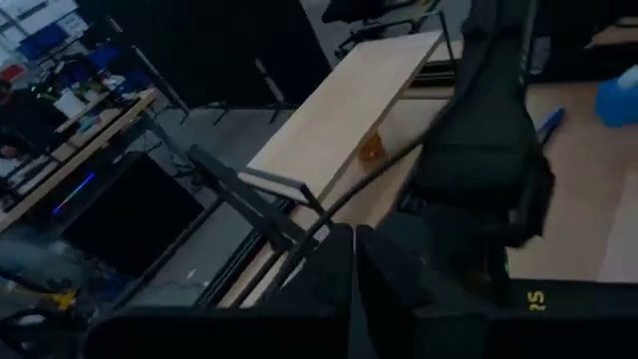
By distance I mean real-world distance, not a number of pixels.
Query: How far is the point at x=120, y=161 away from the point at x=559, y=128? Tell me briefly.
Result: Roughly 2173 mm.
Query: quick q: the point at x=16, y=174 farther from cam than the point at x=259, y=275? Yes or no?
Result: Yes
Query: Could you figure out which of the point at x=303, y=28 and the point at x=410, y=109 is farther away? Answer in a sentence.
Result: I'd go with the point at x=303, y=28.
Query: Is the point at x=120, y=161 more in the foreground than the point at x=559, y=128? Yes or no?
Result: No
Query: distance camera the point at x=575, y=64
Tell me briefly.
Result: Looks like 546 mm.
Query: How far are the point at x=575, y=64 and the point at x=303, y=28 from each other? Tell me briefly.
Result: approx 1620 mm
Query: Straight-line distance, the point at x=410, y=109 to the point at x=259, y=275? Tell me briefly.
Result: Straight line: 473 mm.
